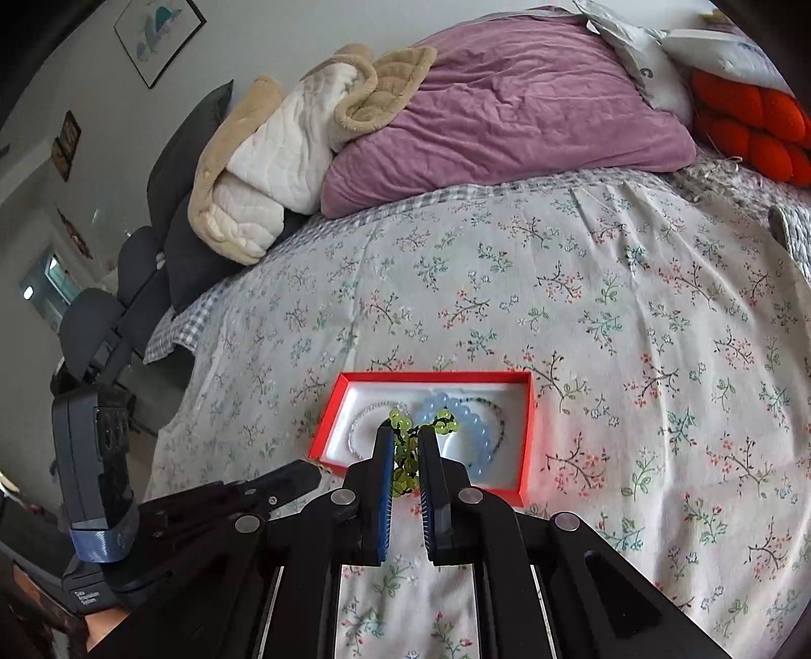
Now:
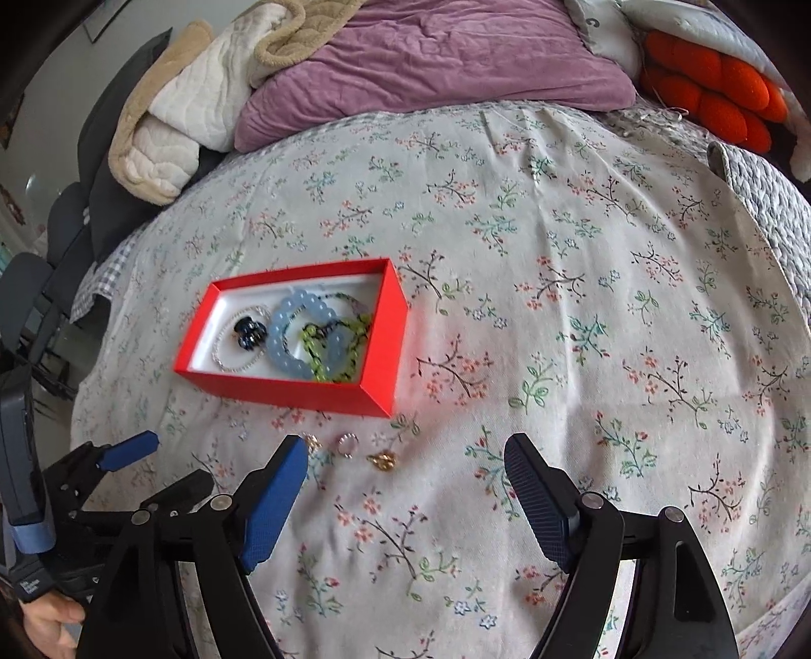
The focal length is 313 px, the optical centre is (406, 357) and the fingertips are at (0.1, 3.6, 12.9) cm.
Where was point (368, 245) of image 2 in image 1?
[491, 341]
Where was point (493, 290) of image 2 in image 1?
[606, 390]
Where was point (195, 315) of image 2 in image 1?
[319, 399]
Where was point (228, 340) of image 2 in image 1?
[364, 432]
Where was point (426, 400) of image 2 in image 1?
[554, 492]
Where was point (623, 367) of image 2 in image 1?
[706, 452]
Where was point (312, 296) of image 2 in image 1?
[455, 401]
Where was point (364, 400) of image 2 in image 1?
[512, 498]
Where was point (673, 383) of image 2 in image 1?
[743, 462]
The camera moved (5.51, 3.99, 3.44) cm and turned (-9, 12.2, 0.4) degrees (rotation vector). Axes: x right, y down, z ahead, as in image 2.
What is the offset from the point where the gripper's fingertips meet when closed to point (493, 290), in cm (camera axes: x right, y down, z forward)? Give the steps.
Match in image 1: (606, 390)
Lens distortion: too large to triangulate
Depth by eye ≈ 23.3 cm
Right of the camera ≈ 6.7 cm
Down from the camera ≈ -5.2 cm
From the fingertips = (right, down, depth) − fingertips = (6.7, -5.2, 23.3) − (0.1, 3.6, 12.9) = (6.6, -8.8, 10.4) cm
Is that point where the fingertips would close? no
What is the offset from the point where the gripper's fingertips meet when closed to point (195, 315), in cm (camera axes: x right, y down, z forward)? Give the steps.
Match in image 1: (319, 399)
Lens distortion: too large to triangulate
Depth by eye ≈ 23.0 cm
Right of the camera ≈ -18.8 cm
Down from the camera ≈ -3.7 cm
From the fingertips = (right, down, depth) − fingertips = (-18.8, -3.7, 23.0) − (0.1, 3.6, 12.9) = (-18.9, -7.3, 10.1) cm
Is that point where the fingertips would close? no
